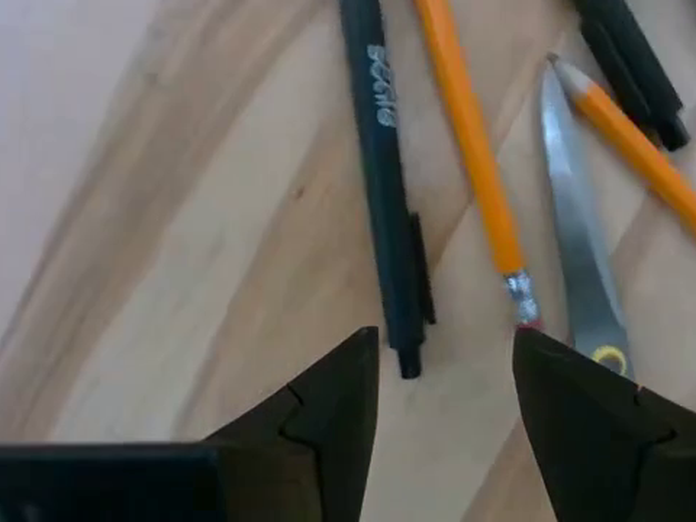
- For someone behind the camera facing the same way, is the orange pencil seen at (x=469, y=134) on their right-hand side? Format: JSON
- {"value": "yes"}
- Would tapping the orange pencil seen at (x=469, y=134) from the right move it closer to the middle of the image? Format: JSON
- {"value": "yes"}
